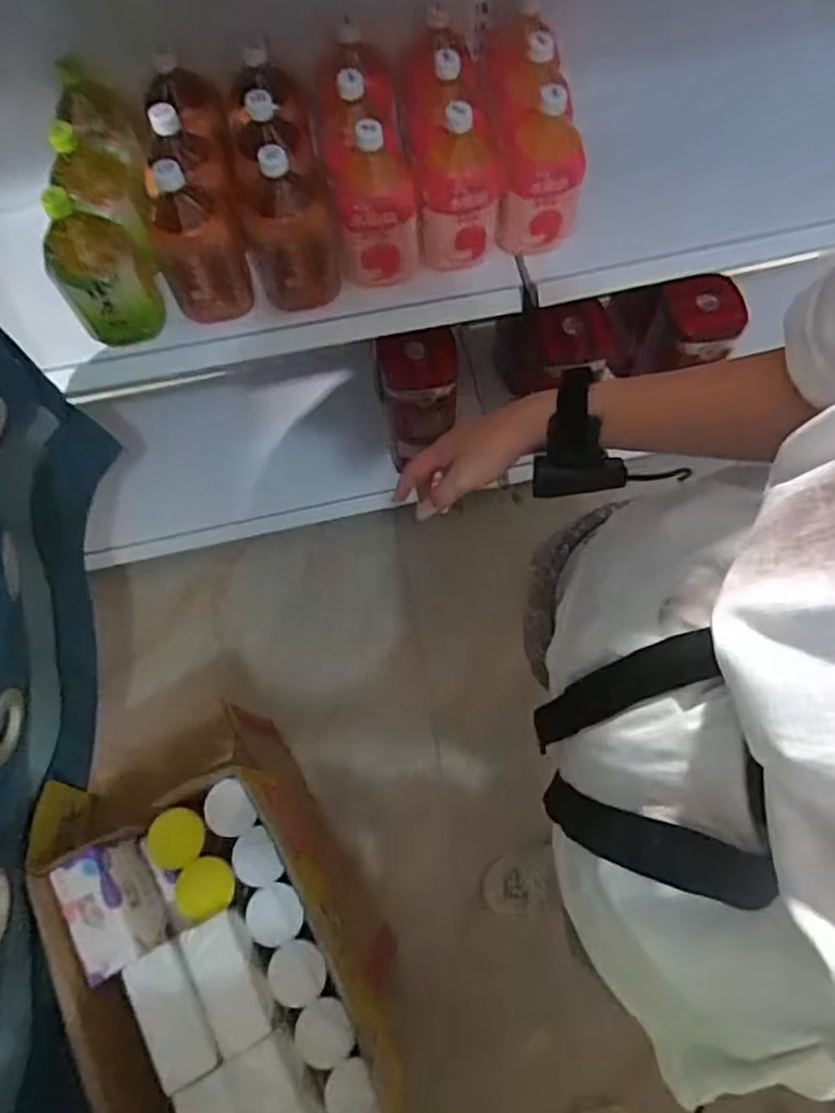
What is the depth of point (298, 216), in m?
0.785
